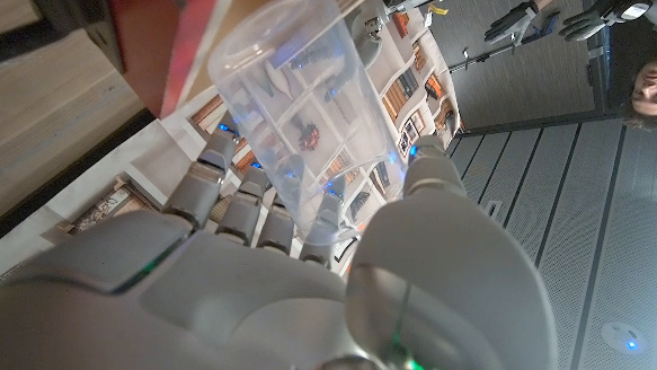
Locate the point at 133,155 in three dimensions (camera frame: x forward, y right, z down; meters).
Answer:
(0.517, -0.417, -0.059)

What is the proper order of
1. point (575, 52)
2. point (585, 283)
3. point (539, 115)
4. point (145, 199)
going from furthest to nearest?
point (539, 115) → point (575, 52) → point (585, 283) → point (145, 199)

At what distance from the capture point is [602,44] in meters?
1.436

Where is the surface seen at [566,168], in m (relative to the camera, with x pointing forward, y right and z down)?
(1.586, 1.445, -0.091)

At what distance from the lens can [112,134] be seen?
1.639 feet

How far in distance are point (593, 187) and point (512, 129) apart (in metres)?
0.752

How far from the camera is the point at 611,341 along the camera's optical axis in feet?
3.272

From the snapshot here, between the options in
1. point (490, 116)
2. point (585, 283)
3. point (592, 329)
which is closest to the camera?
point (592, 329)

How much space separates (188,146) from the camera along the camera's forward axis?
574 mm

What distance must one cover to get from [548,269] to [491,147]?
3.420 feet

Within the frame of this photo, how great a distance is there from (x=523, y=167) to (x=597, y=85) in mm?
557

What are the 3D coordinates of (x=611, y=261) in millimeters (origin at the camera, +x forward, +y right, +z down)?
(1166, 1258, 315)

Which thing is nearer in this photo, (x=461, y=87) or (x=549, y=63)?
(x=549, y=63)

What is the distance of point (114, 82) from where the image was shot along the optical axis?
1.033 feet

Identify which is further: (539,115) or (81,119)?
(539,115)

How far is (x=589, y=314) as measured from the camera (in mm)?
1085

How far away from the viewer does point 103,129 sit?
1.441 feet

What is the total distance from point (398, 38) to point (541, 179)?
52.80 inches

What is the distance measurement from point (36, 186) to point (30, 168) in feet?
0.425

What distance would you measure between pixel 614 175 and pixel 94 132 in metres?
2.171

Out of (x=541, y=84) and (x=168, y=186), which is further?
(x=541, y=84)

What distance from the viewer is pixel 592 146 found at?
1.591 meters

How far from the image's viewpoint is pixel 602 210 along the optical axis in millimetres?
1326
